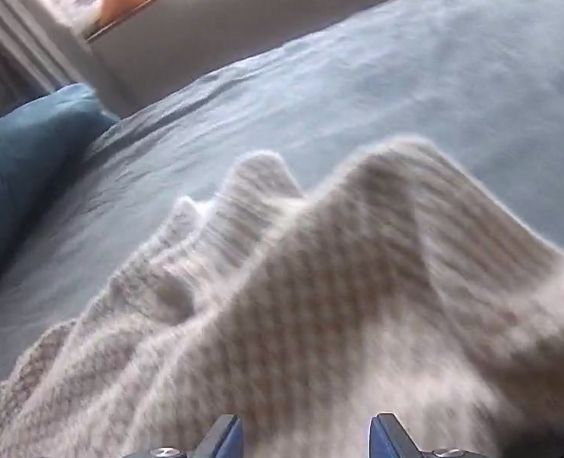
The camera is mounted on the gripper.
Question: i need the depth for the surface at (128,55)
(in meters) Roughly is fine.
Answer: The estimated depth of the surface at (128,55) from the camera is 1.71 m.

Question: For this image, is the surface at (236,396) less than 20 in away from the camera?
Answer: Yes.

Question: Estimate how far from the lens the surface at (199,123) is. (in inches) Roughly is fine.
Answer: The range from the camera to the surface at (199,123) is 33 in.

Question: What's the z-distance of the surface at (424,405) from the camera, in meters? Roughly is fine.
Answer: Relative to the camera, the surface at (424,405) sits at a depth of 0.25 m.

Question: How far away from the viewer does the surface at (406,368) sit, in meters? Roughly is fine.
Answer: From the viewpoint of this photo, the surface at (406,368) is 0.28 m away.

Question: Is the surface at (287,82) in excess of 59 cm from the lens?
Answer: Yes.

